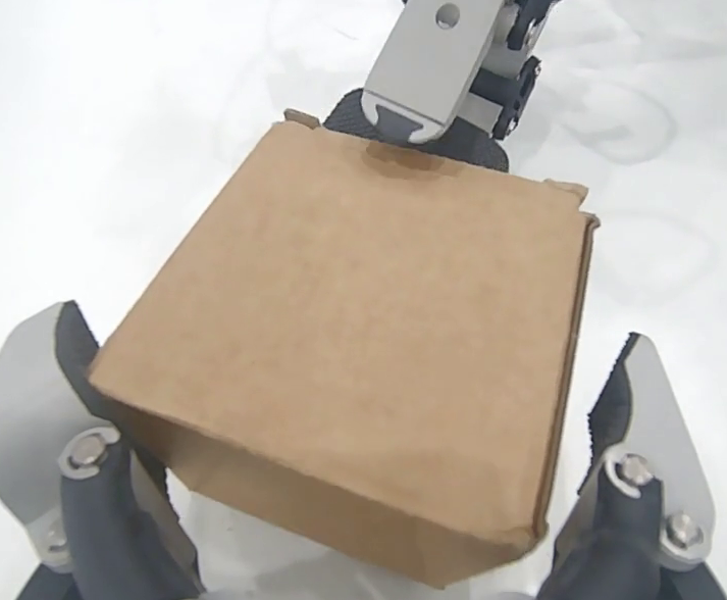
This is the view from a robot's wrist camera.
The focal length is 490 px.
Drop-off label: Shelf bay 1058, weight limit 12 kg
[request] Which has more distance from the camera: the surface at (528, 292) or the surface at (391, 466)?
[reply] The surface at (528, 292)
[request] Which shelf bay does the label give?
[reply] Shelf bay 1058
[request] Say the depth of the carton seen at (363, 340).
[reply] About 9.4 cm
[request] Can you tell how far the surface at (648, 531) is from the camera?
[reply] About 7.0 cm
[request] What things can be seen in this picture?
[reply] A cardboard box, grey and black gripper fingers around it, and a white surface underneath.
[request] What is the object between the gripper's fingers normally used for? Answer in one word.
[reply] Packaging
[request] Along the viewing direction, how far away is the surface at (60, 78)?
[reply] About 26.1 cm
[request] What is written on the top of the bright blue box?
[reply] The box is brown, not blue, and its top has no writing on it.
